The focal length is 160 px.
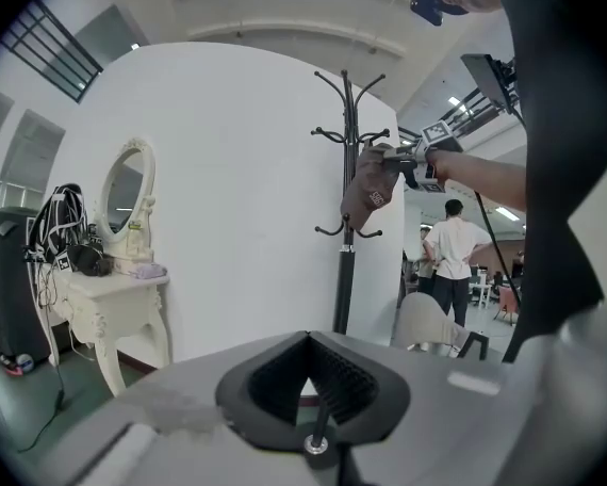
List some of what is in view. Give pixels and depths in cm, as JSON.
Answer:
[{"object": "cap", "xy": [370, 184], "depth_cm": 42.9}, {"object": "coat stand", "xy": [345, 260], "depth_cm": 51.4}]

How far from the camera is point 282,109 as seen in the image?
80.3 cm

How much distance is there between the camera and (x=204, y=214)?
72.3 cm

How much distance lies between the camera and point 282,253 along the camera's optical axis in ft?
2.50

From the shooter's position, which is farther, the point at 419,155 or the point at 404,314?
the point at 404,314

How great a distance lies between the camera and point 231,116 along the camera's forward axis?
77.2 cm

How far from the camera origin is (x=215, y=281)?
0.71 metres

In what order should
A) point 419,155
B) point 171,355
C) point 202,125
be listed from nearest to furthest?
point 419,155
point 171,355
point 202,125

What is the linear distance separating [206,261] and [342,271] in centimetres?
63.0

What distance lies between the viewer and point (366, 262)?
792mm

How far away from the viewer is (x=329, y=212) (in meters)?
0.81

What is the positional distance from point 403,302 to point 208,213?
1088mm

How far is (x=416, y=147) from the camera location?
0.32 m

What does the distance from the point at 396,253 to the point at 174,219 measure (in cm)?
121.6

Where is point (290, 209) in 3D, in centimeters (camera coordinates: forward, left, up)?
(77.9, 6.5, 16.6)

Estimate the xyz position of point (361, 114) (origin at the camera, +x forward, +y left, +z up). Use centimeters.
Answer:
(85.3, -37.7, 83.1)

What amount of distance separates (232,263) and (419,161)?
799mm

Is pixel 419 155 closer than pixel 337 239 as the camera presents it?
Yes
